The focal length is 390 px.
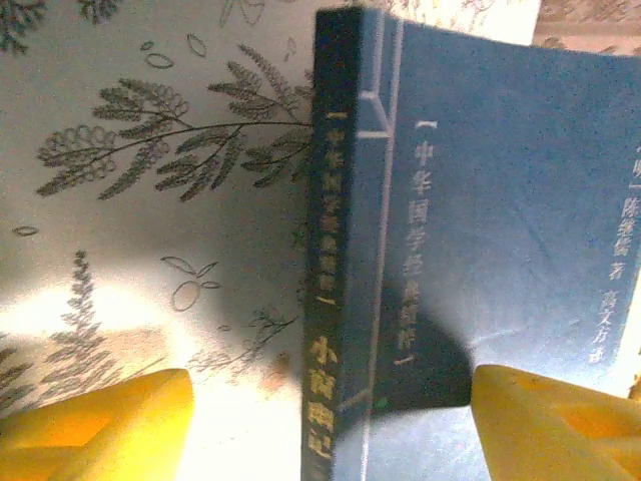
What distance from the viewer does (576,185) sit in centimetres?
9.2

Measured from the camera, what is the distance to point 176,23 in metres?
0.077

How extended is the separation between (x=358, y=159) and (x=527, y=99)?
4.2 cm

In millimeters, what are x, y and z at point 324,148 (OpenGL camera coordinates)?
(0, 15, -66)

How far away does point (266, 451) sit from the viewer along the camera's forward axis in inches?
6.34

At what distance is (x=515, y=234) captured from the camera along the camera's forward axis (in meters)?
0.086

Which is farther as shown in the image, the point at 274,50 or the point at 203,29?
the point at 274,50

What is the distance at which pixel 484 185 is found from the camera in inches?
3.14

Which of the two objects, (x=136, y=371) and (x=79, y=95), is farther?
(x=136, y=371)

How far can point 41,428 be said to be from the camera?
0.219 feet

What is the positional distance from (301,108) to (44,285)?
3.30 inches

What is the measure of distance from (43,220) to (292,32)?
0.080 m

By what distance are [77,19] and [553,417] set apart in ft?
0.337

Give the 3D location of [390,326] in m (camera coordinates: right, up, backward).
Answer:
(0.013, -0.017, -0.078)

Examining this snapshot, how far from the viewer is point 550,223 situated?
0.090 m

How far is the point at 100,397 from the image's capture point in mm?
75
